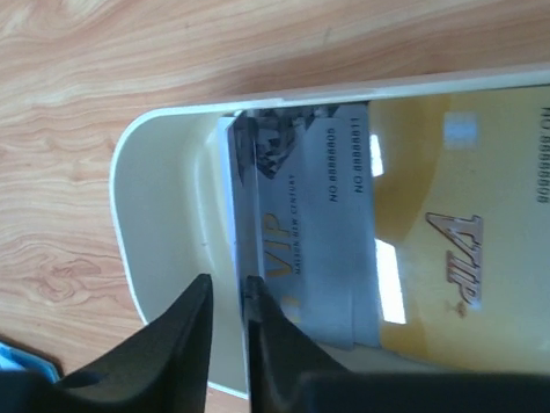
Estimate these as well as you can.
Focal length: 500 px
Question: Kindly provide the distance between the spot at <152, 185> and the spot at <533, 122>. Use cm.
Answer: 12.9 centimetres.

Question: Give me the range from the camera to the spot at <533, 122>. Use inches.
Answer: 5.1 inches.

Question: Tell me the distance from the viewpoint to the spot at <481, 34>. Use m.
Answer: 0.140 metres.

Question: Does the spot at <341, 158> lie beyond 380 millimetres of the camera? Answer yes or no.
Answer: No.

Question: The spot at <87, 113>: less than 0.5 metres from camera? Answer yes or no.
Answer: Yes.

